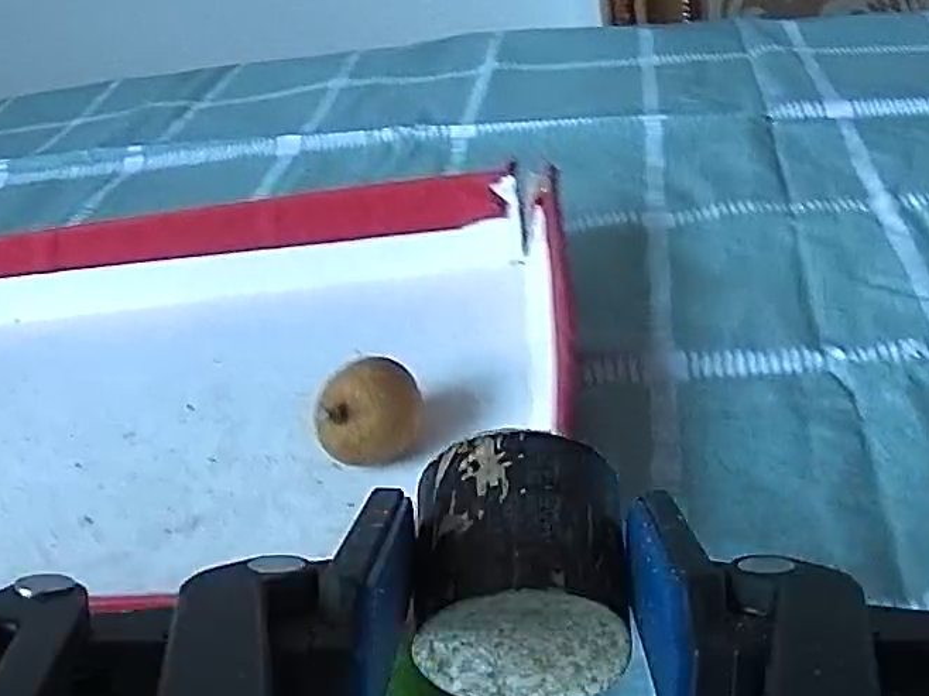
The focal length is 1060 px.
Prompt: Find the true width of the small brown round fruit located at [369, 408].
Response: around 28 mm

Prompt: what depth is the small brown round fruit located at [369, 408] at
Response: around 275 mm

